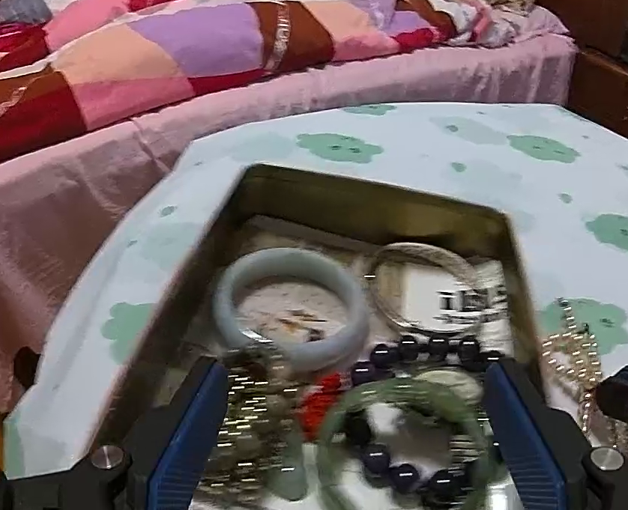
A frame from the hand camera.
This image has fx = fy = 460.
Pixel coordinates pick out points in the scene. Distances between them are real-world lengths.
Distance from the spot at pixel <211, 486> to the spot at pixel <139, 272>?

13.4 centimeters

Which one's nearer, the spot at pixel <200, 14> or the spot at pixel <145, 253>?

The spot at pixel <145, 253>

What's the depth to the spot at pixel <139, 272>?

24.5 centimeters

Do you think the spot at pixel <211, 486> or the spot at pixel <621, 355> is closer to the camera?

The spot at pixel <211, 486>

